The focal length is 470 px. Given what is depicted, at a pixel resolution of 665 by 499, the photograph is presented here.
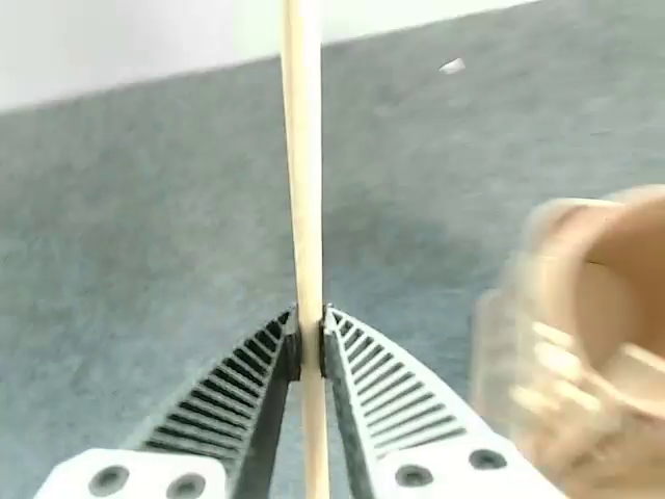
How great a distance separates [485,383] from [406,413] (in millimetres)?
276

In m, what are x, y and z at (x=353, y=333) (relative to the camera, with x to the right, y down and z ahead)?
(0.008, 0.022, 0.118)

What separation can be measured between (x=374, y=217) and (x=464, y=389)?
145 mm

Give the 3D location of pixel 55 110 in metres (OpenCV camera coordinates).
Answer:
(-0.251, -0.125, 0.446)

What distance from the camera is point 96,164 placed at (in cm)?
42.1

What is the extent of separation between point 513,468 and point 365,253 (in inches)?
11.80

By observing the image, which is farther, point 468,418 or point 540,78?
point 540,78

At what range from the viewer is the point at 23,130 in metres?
0.441

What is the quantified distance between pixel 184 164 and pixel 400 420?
0.371m

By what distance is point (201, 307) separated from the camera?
36.4cm

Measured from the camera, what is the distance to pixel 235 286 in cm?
37.2

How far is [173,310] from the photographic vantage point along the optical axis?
1.192 feet

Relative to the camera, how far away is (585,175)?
38.4cm

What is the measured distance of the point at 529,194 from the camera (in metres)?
0.380

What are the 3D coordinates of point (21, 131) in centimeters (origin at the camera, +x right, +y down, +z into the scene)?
(-28.0, -10.4, 44.1)

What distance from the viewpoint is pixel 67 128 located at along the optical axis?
43.9 cm

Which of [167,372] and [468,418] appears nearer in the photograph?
[468,418]

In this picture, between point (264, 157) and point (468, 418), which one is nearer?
point (468, 418)

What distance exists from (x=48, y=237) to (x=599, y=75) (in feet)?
1.597

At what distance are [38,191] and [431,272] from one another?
0.341 metres

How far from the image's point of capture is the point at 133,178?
0.414 meters
